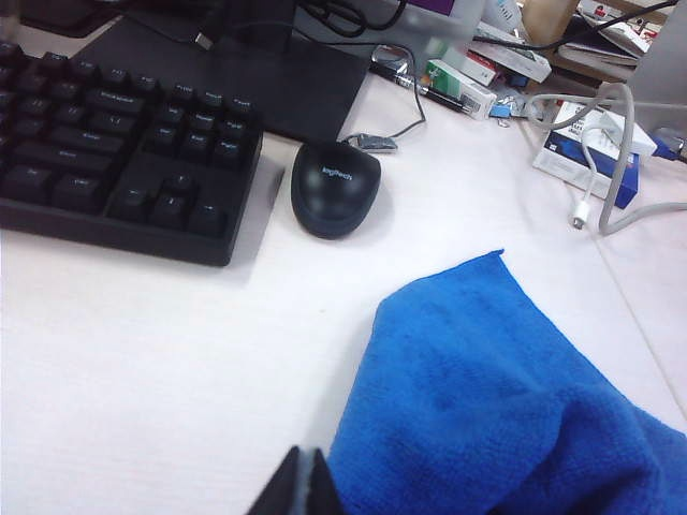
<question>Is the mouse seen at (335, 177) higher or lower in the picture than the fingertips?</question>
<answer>Higher</answer>
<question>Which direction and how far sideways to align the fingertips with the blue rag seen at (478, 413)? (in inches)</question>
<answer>2.2 inches right</answer>
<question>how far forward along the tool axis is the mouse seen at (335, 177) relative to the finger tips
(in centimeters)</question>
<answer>About 24.1 centimeters</answer>
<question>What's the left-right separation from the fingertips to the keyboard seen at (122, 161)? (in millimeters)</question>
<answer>126 millimeters left</answer>
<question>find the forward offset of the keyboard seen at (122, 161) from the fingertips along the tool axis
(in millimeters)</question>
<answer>About 210 millimeters</answer>
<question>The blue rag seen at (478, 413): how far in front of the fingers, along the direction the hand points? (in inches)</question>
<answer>About 2.7 inches</answer>
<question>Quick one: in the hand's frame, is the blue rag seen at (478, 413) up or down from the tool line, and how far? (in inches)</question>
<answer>2.4 inches down</answer>
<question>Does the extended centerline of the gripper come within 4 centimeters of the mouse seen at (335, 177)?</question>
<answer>Yes</answer>
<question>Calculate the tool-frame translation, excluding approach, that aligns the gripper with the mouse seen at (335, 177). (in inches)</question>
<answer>0.2 inches left, 1.1 inches down</answer>
